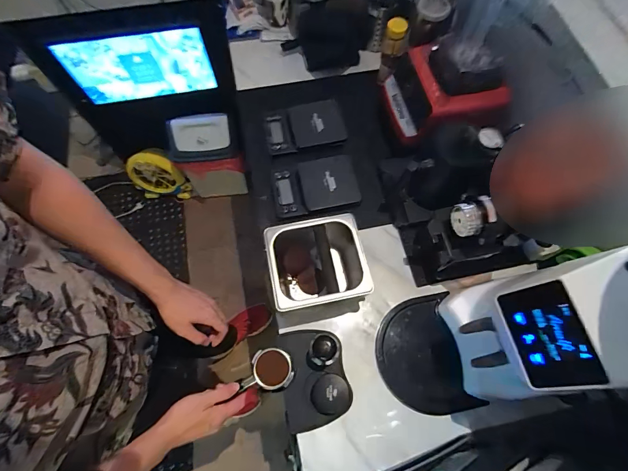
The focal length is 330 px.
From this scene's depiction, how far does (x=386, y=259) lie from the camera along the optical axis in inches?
28.80

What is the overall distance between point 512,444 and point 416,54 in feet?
2.465

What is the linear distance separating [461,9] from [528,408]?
772mm

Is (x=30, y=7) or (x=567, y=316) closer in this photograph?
(x=567, y=316)

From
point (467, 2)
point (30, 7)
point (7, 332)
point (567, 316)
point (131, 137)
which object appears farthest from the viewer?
point (131, 137)

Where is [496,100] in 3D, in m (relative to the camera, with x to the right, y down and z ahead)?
(0.354, -0.262, 0.644)

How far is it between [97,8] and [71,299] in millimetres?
986

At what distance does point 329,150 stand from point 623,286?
1.918 ft

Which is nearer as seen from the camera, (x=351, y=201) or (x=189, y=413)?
(x=189, y=413)

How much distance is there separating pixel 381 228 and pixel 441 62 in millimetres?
358

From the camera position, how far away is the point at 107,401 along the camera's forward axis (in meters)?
0.447

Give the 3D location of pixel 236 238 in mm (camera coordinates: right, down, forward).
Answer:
(-380, 13, 1641)

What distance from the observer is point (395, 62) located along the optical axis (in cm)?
78.5

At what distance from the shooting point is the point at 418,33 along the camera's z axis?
2.400 feet

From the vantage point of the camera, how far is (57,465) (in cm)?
33.9

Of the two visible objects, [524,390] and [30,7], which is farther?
[30,7]

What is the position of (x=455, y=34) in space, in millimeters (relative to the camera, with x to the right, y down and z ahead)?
(279, -396, 655)

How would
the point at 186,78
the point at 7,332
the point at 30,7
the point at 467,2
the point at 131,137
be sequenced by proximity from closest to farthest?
the point at 7,332, the point at 467,2, the point at 30,7, the point at 186,78, the point at 131,137

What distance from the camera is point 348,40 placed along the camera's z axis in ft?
2.999

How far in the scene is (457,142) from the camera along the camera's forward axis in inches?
24.10

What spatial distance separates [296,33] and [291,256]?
0.642 meters

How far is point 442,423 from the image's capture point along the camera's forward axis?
603mm

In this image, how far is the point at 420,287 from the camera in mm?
693
